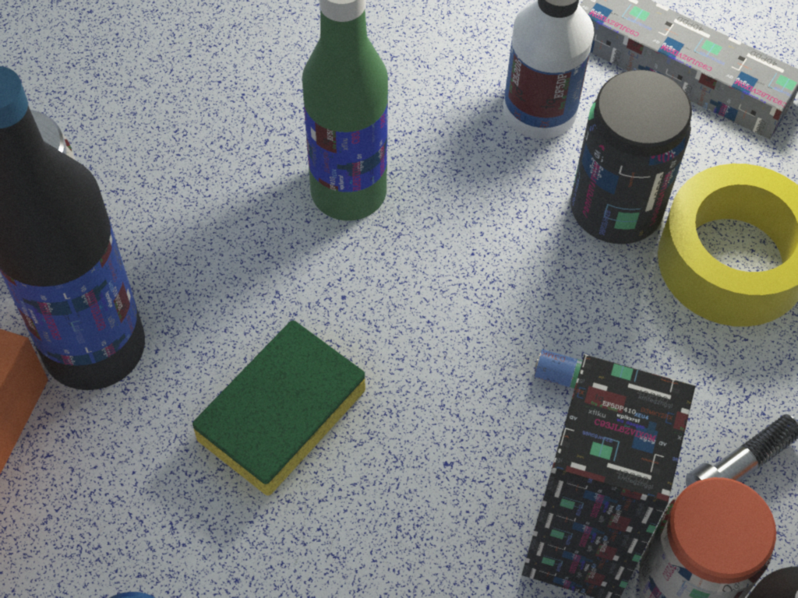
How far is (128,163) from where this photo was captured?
1.09 m

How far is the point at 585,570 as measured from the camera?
884 millimetres

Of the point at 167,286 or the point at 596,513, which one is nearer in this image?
the point at 596,513

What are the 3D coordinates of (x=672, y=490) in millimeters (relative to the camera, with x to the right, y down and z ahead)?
(191, 134, 961)

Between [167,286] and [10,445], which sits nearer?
[10,445]

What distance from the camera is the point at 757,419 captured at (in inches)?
38.94

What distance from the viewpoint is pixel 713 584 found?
2.743 feet

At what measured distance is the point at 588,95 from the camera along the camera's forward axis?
3.706 ft

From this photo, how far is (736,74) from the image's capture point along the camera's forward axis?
1092mm

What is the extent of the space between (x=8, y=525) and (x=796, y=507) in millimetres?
542

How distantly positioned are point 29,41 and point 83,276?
0.36m

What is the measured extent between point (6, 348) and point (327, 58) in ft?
0.96

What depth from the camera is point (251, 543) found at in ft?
3.08

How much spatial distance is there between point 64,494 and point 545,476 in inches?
13.14

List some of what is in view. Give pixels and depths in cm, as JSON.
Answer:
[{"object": "sponge", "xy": [280, 406], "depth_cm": 95.8}, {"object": "box", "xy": [695, 61], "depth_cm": 109.8}]

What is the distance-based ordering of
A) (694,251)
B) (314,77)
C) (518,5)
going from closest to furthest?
1. (314,77)
2. (694,251)
3. (518,5)

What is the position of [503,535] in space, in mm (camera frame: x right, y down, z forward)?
(71, 162, 944)

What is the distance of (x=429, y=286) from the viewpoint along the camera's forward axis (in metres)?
1.04
